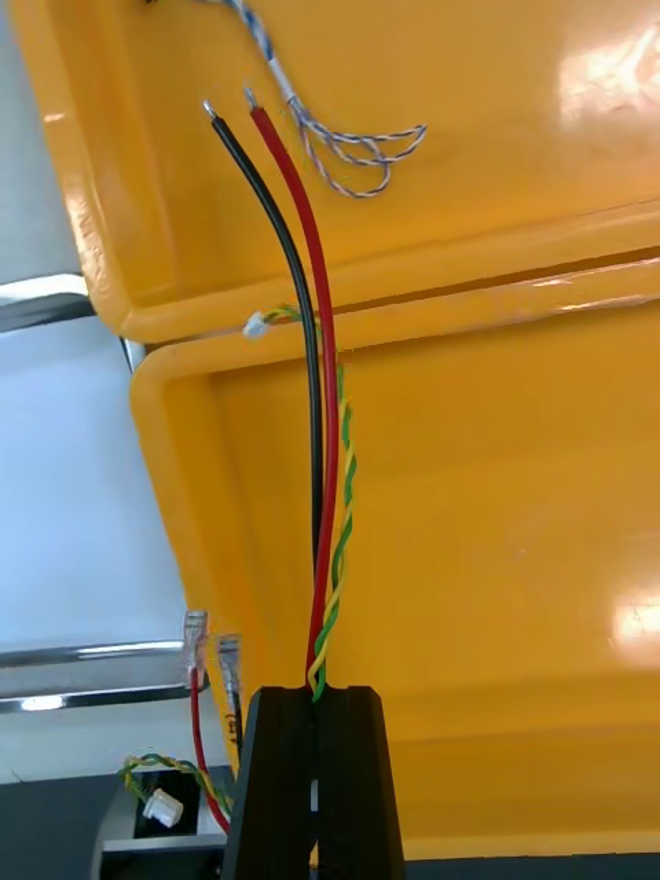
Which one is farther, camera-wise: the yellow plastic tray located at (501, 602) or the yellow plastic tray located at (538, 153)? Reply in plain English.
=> Comparing the yellow plastic tray located at (501, 602) with the yellow plastic tray located at (538, 153), the object at greater depth is the yellow plastic tray located at (501, 602).
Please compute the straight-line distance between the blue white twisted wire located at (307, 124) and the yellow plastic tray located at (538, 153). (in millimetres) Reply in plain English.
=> The actual distance between the blue white twisted wire located at (307, 124) and the yellow plastic tray located at (538, 153) is close to 112 mm.
